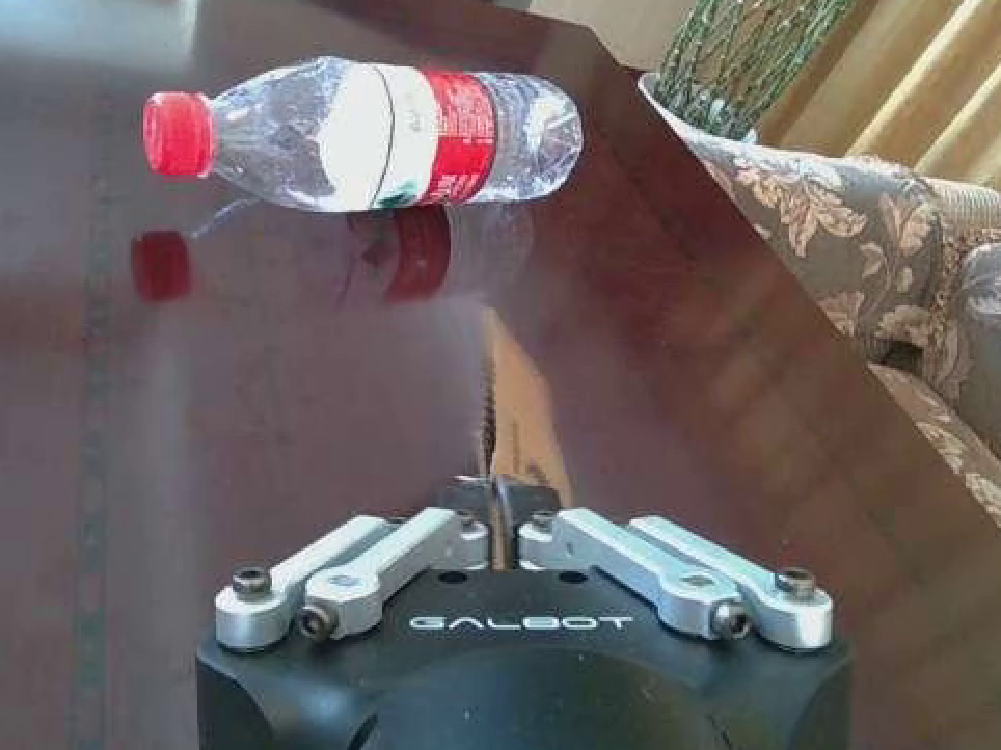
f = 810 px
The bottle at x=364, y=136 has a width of 2.4 inches.
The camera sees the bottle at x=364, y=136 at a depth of 13.2 inches.
